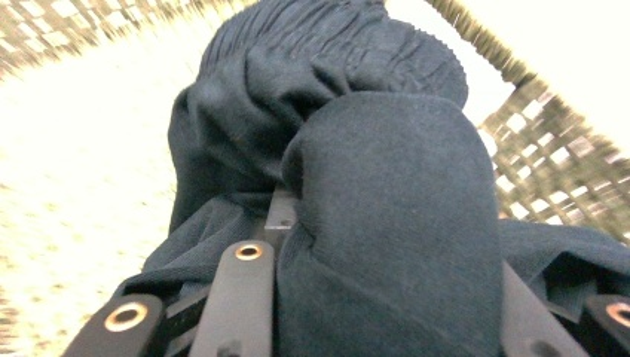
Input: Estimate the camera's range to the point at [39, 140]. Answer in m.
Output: Looks like 0.209 meters.
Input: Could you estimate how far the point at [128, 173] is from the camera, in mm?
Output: Depth: 211 millimeters.
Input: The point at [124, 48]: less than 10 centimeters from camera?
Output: no
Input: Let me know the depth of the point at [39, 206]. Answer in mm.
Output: It's 192 millimeters away.
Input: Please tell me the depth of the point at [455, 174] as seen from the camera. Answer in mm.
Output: 65 millimeters, roughly.
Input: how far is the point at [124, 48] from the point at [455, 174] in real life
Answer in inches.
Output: Approximately 10.8 inches.
